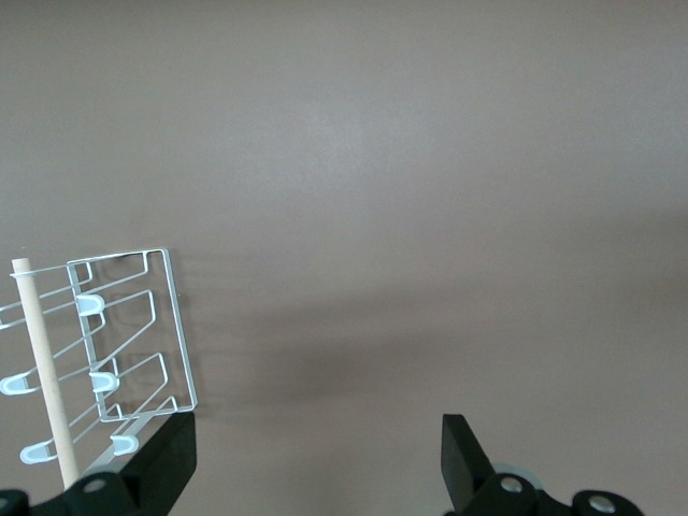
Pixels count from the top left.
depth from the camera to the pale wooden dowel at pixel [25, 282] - 14.1 in
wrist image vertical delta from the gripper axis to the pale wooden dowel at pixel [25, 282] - 1.1 in up
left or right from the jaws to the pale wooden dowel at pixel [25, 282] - left
